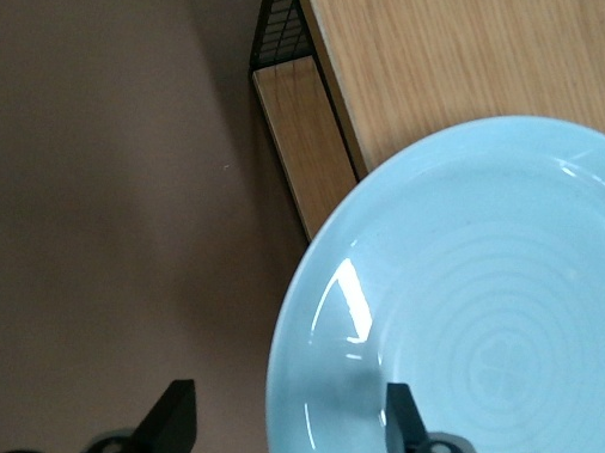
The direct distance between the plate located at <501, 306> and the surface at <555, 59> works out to 103 mm.
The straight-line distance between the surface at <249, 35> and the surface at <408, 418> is 275 mm.
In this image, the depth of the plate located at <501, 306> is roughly 172 mm.
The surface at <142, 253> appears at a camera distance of 303 mm.
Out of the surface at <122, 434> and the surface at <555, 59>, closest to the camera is the surface at <555, 59>.
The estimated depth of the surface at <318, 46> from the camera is 173 mm.
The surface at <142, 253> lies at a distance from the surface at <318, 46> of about 190 mm.
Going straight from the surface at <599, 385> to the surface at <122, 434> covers 250 mm.
